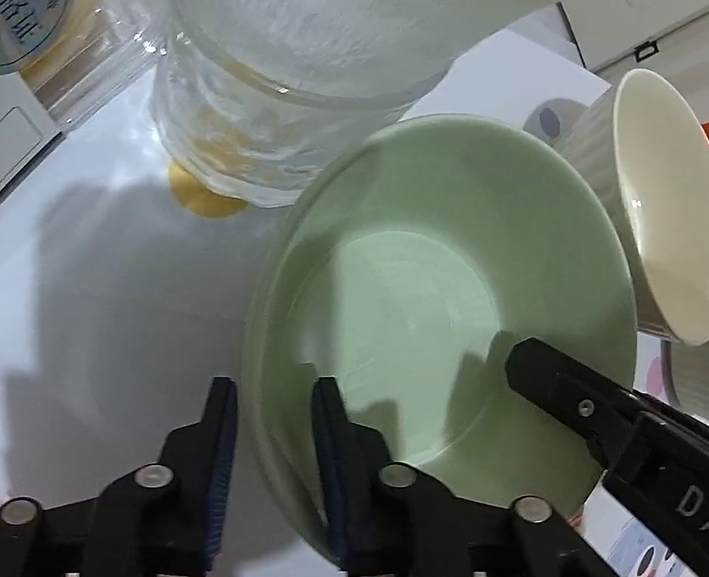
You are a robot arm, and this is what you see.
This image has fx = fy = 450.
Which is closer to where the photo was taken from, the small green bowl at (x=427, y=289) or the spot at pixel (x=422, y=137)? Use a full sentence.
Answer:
When the small green bowl at (x=427, y=289) and the spot at pixel (x=422, y=137) are compared by distance to the camera, the closer is the spot at pixel (x=422, y=137).
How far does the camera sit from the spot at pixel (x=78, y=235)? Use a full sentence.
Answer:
Measured from the camera, the spot at pixel (x=78, y=235) is 12.0 centimetres away.
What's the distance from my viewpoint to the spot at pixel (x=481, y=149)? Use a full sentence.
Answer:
The spot at pixel (x=481, y=149) lies at roughly 11.3 centimetres from the camera.
